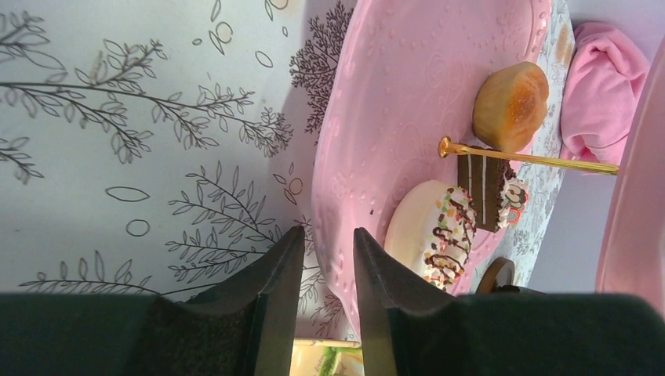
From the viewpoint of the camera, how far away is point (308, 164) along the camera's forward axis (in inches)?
5.77

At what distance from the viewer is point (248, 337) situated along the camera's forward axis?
55 mm

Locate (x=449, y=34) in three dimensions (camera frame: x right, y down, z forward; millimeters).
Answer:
(66, -91, 192)

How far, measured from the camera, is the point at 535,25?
25.3 cm

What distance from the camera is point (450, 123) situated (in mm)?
217

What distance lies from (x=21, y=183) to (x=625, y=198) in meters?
0.17

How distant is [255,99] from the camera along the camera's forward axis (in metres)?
0.12

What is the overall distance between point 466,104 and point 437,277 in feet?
0.39

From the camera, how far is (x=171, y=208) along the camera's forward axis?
109mm

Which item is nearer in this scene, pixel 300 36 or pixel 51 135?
pixel 51 135

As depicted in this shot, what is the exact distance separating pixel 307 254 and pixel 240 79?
0.276ft

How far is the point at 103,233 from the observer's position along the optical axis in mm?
96

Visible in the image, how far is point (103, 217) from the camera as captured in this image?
95 millimetres

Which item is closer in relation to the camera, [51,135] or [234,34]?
[51,135]

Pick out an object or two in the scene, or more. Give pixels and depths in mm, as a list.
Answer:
- cream cake [427,231]: 177 mm
- tablecloth [118,117]: 92 mm
- brown bun [510,106]: 213 mm
- choc slice [481,188]: 228 mm

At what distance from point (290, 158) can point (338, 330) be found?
0.362 ft

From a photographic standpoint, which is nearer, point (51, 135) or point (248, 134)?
point (51, 135)

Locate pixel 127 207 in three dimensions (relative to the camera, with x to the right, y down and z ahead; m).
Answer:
(-0.061, 0.005, 0.099)
